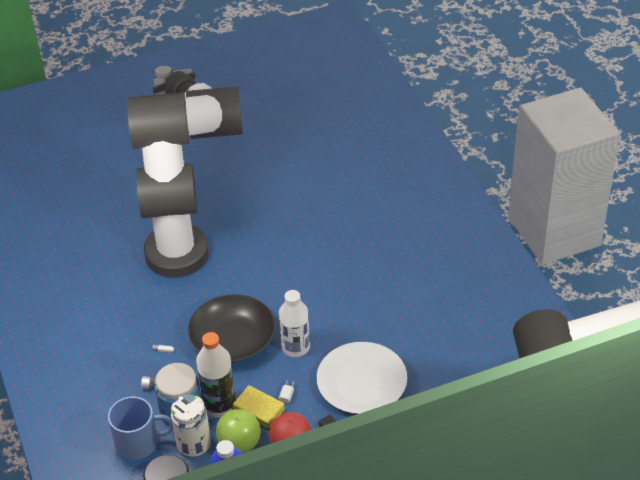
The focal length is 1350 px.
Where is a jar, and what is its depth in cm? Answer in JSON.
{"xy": [190, 425], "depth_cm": 248.7}
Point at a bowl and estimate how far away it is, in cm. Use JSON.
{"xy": [233, 325], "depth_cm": 277.6}
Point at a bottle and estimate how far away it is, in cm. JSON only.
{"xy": [294, 325], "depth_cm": 264.8}
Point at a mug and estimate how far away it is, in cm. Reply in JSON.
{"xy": [135, 427], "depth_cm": 260.6}
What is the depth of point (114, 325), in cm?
279.2
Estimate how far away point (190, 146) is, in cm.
316.6
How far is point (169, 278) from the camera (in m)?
2.88
